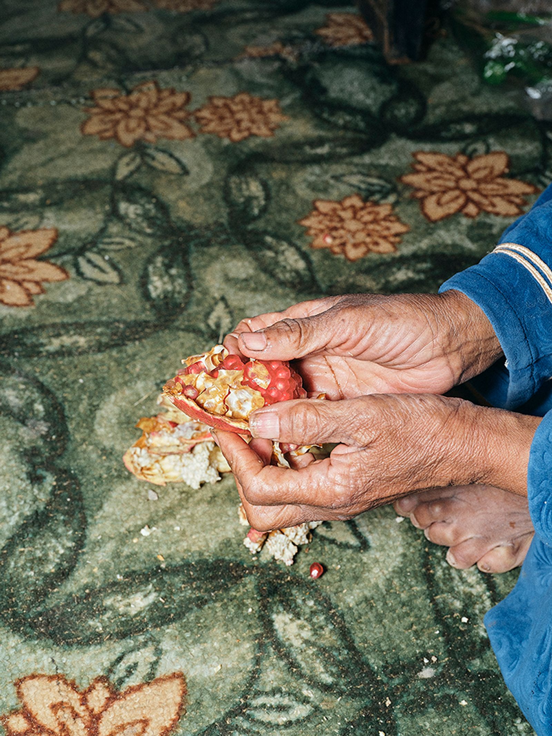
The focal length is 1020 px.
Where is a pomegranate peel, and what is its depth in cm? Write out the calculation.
Pixel: (231, 388)
Endpoints: (163, 392), (302, 383)
Size in pixels = sqrt((302 - 163)^2 + (392 - 383)^2) = 139 px
Actual size: about 7.5 cm
Distance from the camera = focal length * actual size / size in pixels = 1020 * 7.5 / 139 = 55.0 cm
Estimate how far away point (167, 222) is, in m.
0.790
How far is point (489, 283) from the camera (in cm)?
55.6
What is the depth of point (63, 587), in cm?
55.3
